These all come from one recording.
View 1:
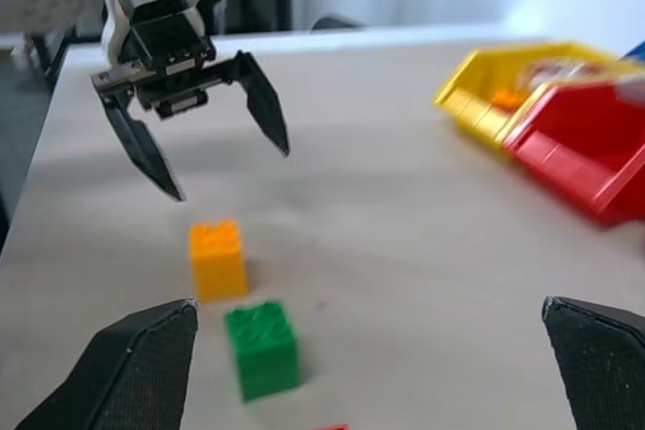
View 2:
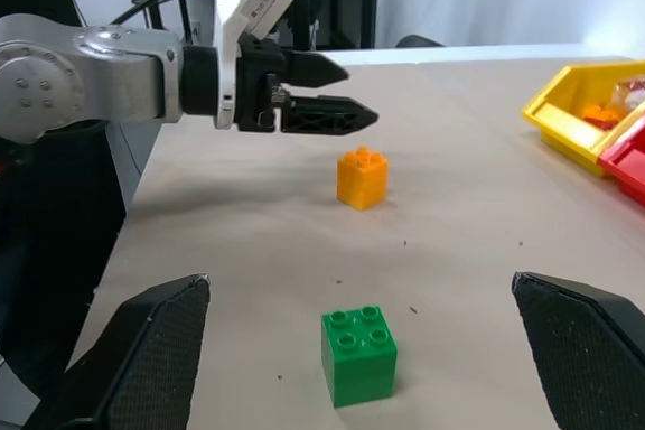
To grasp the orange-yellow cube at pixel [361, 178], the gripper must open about 4.2 cm.
